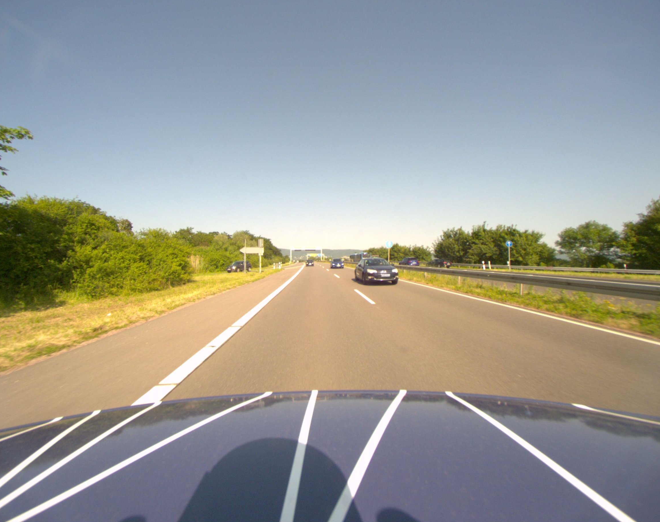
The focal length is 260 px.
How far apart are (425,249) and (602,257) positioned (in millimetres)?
32455

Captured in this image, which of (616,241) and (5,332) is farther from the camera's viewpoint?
(616,241)

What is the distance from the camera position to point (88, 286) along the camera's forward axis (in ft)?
37.2

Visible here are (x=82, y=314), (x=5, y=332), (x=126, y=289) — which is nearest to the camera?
(x=5, y=332)

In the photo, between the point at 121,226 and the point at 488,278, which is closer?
the point at 488,278

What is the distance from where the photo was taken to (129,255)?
1392 cm

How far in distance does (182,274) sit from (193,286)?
1.32 meters

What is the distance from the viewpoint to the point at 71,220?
14.1 m

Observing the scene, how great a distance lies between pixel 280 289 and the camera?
46.4ft

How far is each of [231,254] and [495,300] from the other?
42592mm

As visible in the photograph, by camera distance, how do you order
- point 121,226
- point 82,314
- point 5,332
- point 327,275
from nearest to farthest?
point 5,332
point 82,314
point 327,275
point 121,226

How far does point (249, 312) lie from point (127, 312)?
509cm

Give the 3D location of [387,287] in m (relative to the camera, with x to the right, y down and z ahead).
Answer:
(2.95, 1.39, 13.92)

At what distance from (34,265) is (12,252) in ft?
3.02

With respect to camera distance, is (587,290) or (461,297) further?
(461,297)

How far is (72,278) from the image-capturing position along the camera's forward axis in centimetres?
1180

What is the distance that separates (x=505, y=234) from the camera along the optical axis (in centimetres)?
4095

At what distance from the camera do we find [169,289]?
1525cm

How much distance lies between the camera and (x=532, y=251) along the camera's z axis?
3896 cm

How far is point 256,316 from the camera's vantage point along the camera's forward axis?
752 centimetres

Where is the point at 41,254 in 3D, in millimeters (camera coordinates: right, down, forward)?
(-13496, -277, 11359)

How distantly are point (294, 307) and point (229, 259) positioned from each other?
1561 inches

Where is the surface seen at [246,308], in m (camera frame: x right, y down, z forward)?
(-2.96, 1.66, 9.01)
